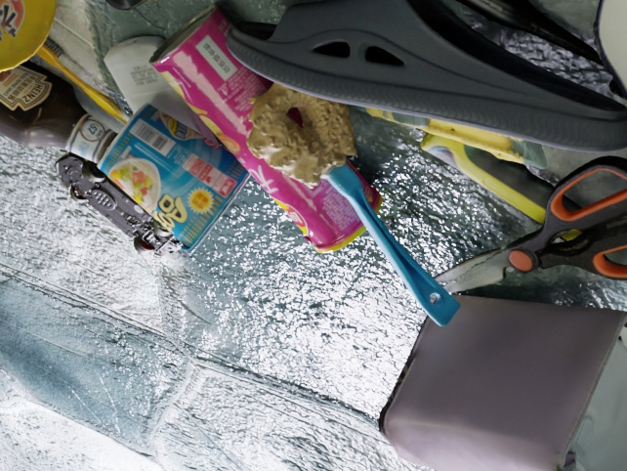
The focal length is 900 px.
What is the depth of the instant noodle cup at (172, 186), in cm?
76.3
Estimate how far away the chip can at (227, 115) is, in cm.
71.6
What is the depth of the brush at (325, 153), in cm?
68.8
